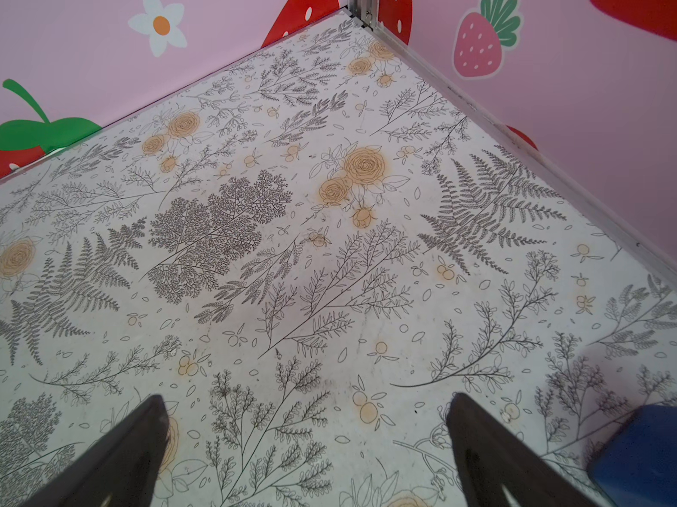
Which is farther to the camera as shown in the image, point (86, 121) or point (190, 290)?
point (86, 121)

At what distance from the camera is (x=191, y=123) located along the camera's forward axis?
32.4 cm

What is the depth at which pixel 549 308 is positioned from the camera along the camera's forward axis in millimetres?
234

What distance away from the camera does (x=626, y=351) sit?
0.727 ft

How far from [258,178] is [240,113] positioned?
96 millimetres

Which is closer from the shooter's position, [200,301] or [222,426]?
[222,426]

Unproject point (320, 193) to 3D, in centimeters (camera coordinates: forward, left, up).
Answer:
(27.9, 1.9, 5.5)

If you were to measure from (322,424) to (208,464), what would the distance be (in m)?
0.08

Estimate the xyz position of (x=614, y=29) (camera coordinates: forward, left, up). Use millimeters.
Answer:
(237, -204, 157)

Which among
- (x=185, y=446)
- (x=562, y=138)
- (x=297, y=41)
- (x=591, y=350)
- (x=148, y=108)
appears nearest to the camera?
(x=185, y=446)

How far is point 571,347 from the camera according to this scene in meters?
0.22

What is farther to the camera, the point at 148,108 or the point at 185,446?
the point at 148,108

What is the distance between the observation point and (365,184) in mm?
282

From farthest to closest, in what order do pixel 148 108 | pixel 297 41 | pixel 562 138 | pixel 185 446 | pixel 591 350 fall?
1. pixel 297 41
2. pixel 148 108
3. pixel 562 138
4. pixel 591 350
5. pixel 185 446

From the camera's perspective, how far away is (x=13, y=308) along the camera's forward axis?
0.24 metres

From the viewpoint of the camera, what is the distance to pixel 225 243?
10.29 inches

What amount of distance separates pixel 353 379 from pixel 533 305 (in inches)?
5.68

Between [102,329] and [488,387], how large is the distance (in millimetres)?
308

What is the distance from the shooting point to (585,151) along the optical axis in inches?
11.71

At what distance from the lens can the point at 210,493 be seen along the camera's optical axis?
190mm

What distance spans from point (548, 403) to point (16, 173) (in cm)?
56.6

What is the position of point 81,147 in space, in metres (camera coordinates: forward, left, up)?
(0.316, 0.311, 0.121)

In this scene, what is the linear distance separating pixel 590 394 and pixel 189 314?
295mm
